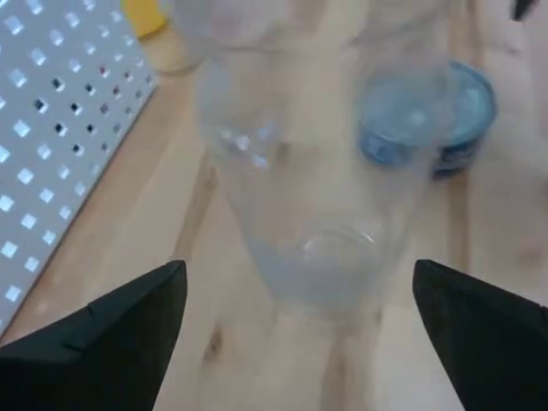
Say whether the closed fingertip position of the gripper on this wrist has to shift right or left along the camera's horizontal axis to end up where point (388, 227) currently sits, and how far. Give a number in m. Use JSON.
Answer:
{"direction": "right", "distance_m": 0.061}

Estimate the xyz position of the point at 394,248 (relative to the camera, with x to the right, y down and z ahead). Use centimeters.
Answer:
(7.1, 2.5, 21.8)

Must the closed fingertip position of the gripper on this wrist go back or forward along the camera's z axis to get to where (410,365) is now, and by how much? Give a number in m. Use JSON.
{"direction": "forward", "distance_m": 0.072}

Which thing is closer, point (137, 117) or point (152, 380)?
point (152, 380)

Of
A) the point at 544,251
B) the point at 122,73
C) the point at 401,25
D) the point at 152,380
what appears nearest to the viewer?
the point at 152,380

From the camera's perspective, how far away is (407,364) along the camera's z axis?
0.182 meters

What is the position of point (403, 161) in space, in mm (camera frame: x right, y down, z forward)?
(82, -28, 236)

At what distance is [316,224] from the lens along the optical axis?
235 mm

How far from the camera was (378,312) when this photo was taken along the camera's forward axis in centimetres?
19.8

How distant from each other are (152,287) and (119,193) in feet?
0.688

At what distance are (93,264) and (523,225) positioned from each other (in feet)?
0.875

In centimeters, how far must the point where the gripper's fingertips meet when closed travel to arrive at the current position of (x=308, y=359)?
10.0

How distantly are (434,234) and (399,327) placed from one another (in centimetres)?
6.1

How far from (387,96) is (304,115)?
71 millimetres

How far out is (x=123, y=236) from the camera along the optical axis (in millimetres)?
249

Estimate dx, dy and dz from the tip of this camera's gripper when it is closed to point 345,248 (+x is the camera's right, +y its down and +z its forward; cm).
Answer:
(3.4, 0.6, 11.3)

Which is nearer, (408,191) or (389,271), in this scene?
(389,271)

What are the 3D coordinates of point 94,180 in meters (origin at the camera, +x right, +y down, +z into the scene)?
(-0.135, -0.018, 0.275)

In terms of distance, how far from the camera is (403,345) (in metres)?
0.187

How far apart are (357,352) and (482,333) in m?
0.120

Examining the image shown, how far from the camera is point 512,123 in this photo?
25.8cm

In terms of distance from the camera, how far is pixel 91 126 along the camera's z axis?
269mm

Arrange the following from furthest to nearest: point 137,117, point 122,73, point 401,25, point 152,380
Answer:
point 401,25
point 137,117
point 122,73
point 152,380

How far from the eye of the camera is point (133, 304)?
0.074m

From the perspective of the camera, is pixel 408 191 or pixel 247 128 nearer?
pixel 408 191

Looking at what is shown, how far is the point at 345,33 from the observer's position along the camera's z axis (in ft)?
1.129

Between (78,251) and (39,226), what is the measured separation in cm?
2.9
